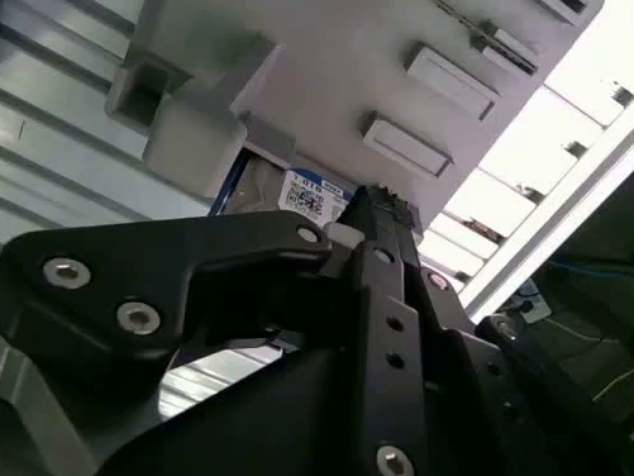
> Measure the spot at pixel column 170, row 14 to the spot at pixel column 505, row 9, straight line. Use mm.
186
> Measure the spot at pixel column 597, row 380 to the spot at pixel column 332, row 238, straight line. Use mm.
1723
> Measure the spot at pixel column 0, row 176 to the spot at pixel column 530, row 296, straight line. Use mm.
1290
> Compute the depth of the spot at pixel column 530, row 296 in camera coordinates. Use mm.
1343
